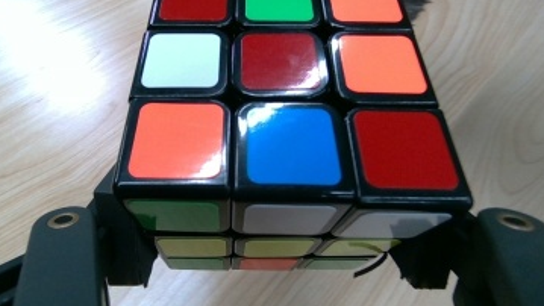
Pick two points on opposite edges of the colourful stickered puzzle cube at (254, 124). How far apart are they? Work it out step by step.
True size ~ 6.7 cm
Edge pixels: (126, 124), (446, 124)
Apparent size = 446 - 126 = 320 px
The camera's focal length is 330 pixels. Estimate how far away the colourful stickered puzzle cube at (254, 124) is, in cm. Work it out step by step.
Distance = focal length * true size / apparent size = 330 * 6.7 / 320 = 6.9 cm
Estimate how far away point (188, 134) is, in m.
0.067
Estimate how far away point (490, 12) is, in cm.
29.7
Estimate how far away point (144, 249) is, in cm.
8.2
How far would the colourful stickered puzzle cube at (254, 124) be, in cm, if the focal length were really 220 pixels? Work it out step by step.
Distance = focal length * true size / apparent size = 220 * 6.7 / 320 = 4.6 cm
